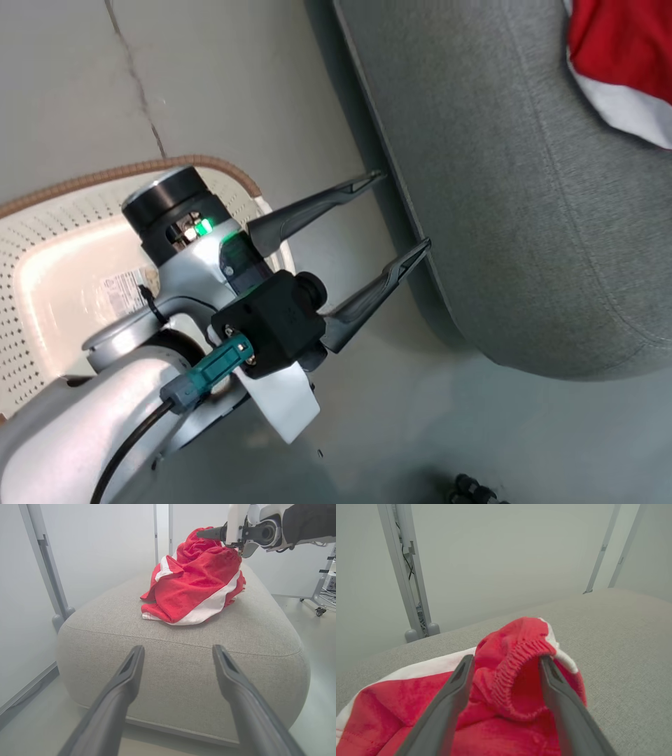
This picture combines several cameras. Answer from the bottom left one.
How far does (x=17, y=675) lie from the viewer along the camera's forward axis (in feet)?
1.81

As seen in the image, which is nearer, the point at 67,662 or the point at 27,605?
the point at 67,662

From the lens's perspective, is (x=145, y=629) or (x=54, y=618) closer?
(x=145, y=629)

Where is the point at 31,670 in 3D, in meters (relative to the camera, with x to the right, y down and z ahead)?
(-0.467, 0.137, 0.599)

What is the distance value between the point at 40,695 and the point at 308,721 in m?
0.95

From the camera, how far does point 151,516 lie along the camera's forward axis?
1.31 m

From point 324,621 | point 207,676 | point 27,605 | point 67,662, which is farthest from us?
point 324,621

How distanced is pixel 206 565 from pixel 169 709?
0.31 m

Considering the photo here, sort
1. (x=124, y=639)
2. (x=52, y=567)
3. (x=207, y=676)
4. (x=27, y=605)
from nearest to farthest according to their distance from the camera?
(x=207, y=676) → (x=124, y=639) → (x=27, y=605) → (x=52, y=567)

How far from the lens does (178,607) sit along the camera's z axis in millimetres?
323

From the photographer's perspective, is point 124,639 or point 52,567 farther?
point 52,567

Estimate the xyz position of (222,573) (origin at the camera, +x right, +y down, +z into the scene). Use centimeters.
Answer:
(11.0, -11.3, 33.8)

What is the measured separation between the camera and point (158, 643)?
324mm

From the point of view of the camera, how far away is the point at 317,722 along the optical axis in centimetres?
49.6

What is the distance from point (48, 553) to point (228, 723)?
760 mm

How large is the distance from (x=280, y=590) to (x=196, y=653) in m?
1.42

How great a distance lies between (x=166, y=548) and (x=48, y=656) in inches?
47.96

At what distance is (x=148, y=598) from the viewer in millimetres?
406

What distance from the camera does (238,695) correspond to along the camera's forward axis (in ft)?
0.23

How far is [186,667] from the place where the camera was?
0.31 metres

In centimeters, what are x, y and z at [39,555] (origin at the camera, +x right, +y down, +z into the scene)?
(-42.3, -24.7, 58.8)

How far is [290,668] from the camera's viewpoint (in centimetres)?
27.6

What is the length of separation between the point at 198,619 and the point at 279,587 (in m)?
1.38
